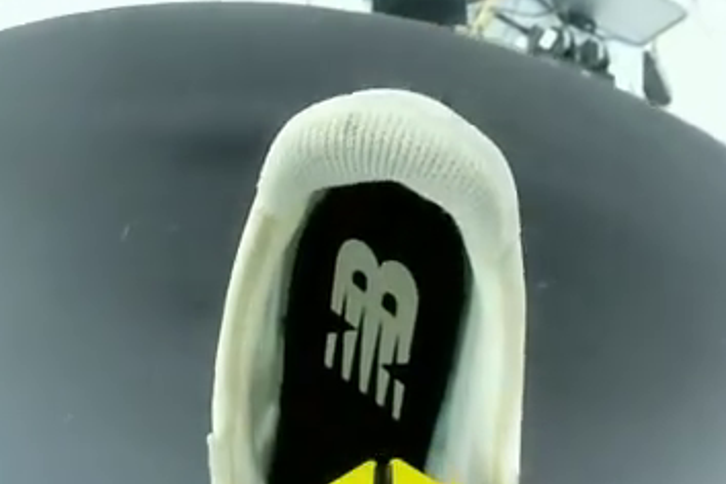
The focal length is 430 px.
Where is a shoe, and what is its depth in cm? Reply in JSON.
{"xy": [374, 320], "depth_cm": 13.2}
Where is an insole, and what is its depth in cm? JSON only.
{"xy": [378, 273], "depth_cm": 12.9}
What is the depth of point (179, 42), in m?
0.17
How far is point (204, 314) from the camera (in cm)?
18.1
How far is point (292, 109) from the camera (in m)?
0.17
